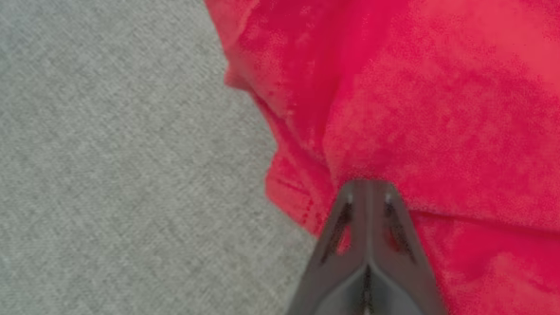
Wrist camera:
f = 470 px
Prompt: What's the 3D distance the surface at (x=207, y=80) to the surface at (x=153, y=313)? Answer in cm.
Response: 7.2

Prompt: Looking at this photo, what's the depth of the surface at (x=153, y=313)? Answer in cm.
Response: 13.2

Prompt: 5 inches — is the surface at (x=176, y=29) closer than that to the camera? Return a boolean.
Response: False

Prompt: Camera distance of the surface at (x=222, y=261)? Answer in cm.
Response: 13.1

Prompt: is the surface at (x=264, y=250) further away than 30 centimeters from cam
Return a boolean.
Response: False

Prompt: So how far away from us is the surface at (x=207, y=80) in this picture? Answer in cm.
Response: 15.6

